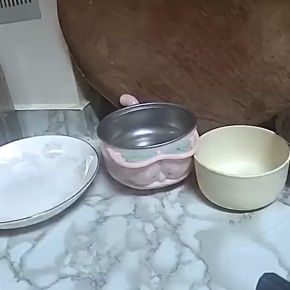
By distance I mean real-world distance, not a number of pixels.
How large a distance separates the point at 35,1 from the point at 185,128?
290mm

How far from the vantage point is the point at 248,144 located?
49.7 cm

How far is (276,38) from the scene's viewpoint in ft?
1.621

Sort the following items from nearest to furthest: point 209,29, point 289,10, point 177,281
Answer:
point 177,281 → point 289,10 → point 209,29

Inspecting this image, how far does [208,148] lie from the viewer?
19.20 inches

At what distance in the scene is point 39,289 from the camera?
37.3 centimetres

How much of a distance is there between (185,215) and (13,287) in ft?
0.677

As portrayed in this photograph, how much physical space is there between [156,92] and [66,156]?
6.28 inches

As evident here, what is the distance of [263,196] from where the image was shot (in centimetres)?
42.1

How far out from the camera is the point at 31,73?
618 millimetres

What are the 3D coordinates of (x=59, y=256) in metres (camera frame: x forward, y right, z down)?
(0.413, -0.093, 0.119)

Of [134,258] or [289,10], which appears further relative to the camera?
[289,10]

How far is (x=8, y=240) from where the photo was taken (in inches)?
17.49

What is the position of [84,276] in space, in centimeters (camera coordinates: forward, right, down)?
(38.2, -6.0, 13.2)

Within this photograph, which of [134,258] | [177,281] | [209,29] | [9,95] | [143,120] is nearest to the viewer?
[177,281]

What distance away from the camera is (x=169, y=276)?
37.2cm

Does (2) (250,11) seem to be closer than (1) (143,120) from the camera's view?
Yes

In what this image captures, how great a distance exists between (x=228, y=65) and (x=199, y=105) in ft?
0.250

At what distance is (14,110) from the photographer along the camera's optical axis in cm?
64.4

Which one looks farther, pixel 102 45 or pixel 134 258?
pixel 102 45

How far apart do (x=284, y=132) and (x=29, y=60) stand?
0.397m

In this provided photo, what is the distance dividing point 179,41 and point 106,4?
110mm

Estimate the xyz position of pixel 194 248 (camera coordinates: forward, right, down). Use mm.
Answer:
(402, 52, 106)
